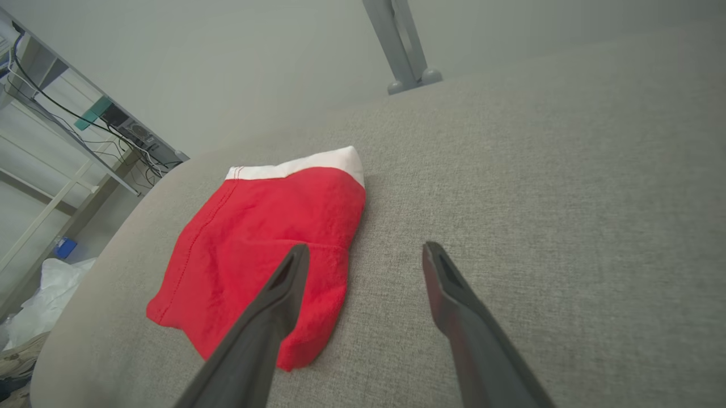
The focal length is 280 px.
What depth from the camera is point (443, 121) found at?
0.253m

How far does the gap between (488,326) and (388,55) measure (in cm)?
61.8

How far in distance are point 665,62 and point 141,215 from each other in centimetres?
74.0

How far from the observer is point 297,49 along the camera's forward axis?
60.2 centimetres

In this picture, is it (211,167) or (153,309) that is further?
(211,167)

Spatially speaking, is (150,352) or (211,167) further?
(211,167)

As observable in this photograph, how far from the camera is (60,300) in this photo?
1169mm

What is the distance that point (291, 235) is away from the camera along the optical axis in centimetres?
19.3

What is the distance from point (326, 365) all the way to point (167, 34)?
0.878m

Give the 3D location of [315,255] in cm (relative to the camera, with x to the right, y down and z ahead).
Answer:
(-3.0, 1.9, 18.0)

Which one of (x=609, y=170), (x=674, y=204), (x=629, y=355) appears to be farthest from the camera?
(x=609, y=170)

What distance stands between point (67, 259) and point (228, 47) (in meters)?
1.938

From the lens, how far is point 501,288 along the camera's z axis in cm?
14.3

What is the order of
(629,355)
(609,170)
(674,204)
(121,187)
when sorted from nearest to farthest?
(629,355), (674,204), (609,170), (121,187)

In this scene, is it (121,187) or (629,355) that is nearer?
(629,355)

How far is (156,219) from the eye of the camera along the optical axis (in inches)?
18.34

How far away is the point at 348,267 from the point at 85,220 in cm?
255.8

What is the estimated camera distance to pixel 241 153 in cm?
46.2

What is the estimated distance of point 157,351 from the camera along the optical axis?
0.252 metres

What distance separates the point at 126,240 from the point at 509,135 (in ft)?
1.995

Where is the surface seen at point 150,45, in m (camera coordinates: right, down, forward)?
(-0.555, -0.474, 0.708)

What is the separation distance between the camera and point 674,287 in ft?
0.366

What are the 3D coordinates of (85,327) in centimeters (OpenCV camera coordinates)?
(-38.2, 14.1, 37.1)
